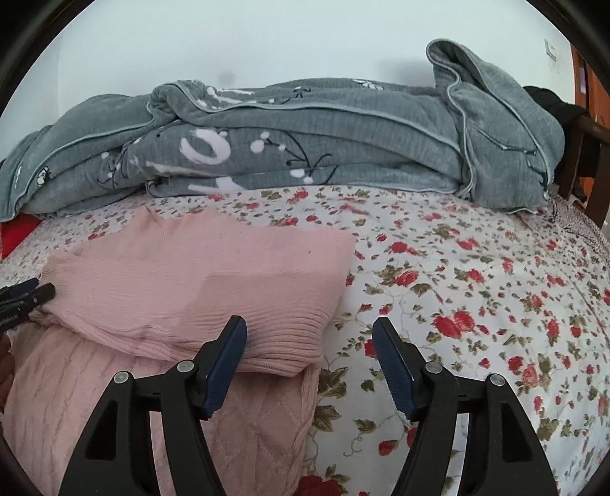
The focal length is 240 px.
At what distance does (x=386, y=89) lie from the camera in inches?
19.31

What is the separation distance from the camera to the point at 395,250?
0.222 m

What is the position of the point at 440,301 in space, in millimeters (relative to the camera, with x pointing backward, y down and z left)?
(-159, 32, -100)

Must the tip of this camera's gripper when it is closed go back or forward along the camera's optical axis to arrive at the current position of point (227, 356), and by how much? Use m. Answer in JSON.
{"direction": "back", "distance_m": 0.045}

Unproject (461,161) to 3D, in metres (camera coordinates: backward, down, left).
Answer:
(-0.325, -0.174, -0.267)

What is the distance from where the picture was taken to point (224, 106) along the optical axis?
1.216ft

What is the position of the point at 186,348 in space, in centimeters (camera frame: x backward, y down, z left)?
(-11.4, 5.0, 7.0)

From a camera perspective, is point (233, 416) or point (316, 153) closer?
point (233, 416)

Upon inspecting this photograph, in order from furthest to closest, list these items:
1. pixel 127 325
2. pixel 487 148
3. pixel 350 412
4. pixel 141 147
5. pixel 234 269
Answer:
pixel 141 147 → pixel 487 148 → pixel 234 269 → pixel 127 325 → pixel 350 412

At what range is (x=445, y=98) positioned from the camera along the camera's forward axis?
31.6cm

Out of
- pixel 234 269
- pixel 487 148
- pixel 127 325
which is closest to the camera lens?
pixel 127 325

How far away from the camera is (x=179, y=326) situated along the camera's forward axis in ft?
0.407

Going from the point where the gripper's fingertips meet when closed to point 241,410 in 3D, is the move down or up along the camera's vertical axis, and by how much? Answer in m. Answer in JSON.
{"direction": "down", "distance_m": 0.039}

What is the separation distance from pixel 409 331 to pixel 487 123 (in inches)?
15.85

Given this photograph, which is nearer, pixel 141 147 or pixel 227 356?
pixel 227 356

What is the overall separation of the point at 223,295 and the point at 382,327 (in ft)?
0.341

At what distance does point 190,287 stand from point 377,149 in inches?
12.99

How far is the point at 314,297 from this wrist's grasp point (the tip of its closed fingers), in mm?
19

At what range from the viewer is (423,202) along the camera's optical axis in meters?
0.331

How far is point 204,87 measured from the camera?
0.420 m

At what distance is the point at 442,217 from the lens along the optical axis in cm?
29.4

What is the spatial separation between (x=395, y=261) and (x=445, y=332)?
88 mm

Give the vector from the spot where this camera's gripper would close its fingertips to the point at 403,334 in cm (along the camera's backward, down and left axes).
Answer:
(-1.0, 1.2, -6.0)

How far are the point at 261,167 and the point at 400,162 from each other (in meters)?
0.229

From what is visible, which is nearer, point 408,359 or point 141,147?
point 408,359

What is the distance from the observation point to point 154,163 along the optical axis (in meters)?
0.329

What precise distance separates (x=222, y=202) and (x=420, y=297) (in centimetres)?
30.5
